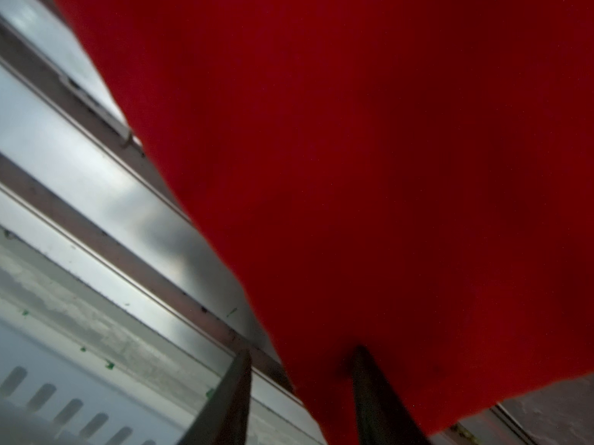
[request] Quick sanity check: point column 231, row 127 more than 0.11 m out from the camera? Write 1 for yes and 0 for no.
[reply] 0
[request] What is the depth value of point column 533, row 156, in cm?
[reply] Around 8.1 cm
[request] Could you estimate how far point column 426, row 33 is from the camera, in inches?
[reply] Around 2.6 in
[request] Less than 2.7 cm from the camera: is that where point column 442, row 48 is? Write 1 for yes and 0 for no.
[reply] 0
